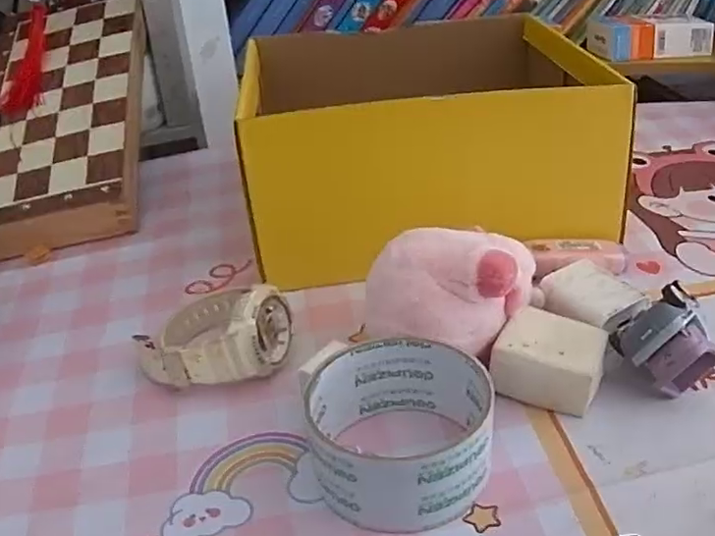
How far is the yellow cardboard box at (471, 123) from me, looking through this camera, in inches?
Approximately 15.9in.
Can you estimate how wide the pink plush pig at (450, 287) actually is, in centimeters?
Approximately 5.4cm.
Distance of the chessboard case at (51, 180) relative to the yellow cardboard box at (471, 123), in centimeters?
Approximately 33.0cm.
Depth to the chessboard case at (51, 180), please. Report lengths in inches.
Approximately 20.6in.
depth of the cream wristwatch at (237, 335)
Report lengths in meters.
Approximately 0.371m.
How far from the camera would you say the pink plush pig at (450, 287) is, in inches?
Approximately 13.4in.
